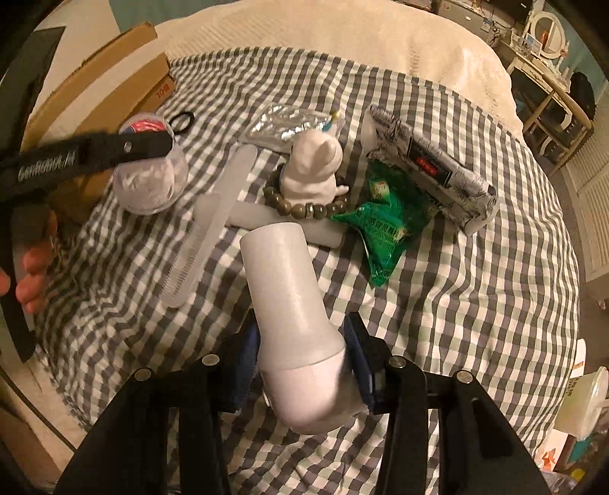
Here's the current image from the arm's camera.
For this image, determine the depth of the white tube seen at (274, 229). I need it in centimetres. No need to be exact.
Approximately 11 cm.
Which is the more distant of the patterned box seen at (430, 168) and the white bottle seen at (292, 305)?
the patterned box
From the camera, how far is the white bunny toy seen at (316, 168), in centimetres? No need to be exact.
Looks like 16 cm.
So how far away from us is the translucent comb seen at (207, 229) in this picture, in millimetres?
Around 177 mm.
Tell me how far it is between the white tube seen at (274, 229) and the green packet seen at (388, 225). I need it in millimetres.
Roughly 93 mm.
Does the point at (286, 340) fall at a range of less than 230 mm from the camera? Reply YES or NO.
YES
